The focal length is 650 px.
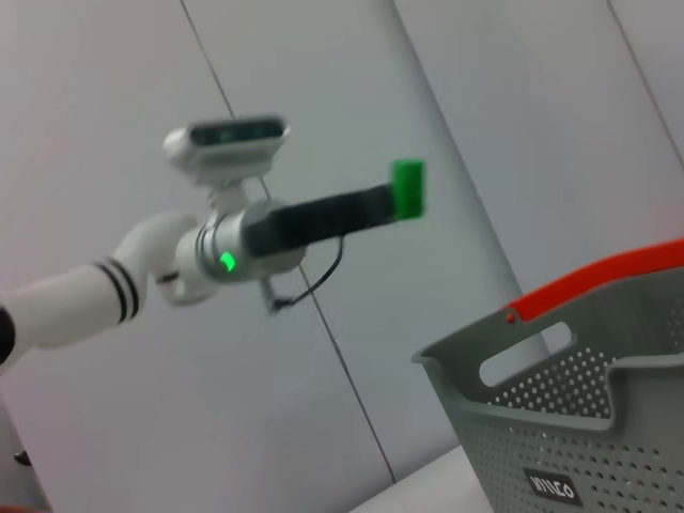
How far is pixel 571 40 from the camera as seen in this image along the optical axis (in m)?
0.701

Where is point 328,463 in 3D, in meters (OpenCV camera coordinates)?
(-0.027, 0.273, 0.868)

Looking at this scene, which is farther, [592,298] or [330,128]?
[330,128]

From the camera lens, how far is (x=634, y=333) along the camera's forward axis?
0.651 metres

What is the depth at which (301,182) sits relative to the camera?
0.900 metres

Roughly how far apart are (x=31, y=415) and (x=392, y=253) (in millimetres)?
505

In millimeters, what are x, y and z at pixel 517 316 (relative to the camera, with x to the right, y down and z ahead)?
(168, 57, 644)

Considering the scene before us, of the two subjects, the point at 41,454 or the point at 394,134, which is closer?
the point at 41,454

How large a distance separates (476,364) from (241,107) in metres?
0.486

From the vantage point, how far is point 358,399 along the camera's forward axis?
891mm

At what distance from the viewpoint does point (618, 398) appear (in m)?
0.332

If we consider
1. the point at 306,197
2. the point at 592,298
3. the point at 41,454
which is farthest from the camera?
the point at 306,197

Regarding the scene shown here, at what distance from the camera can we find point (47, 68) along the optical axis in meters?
0.820

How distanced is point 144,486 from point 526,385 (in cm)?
48.2

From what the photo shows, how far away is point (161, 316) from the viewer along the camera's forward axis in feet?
2.719

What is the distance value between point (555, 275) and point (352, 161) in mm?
323

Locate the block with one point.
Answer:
(406,189)

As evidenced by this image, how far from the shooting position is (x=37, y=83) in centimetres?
81.5
